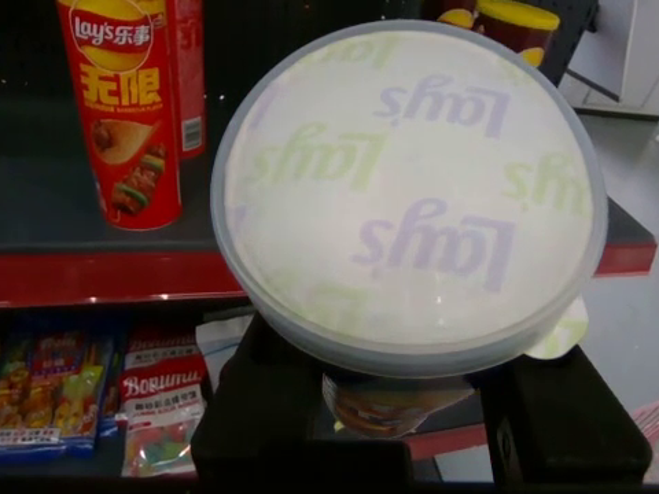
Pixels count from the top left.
(1) Estimate depth: point (21, 428). Use cm. Round it.
Solution: 65 cm.
(2) Point (118, 122) further away than point (89, 228)?
Solution: No.
(3) Point (643, 126) — depth in cm? Round it.
Solution: 338 cm.
(4) What is the distance between the camera and point (162, 313) in cm? Round it.
Solution: 84 cm.
(5) Point (238, 87) is how far from the camera in cm? Round it.
Solution: 62 cm.
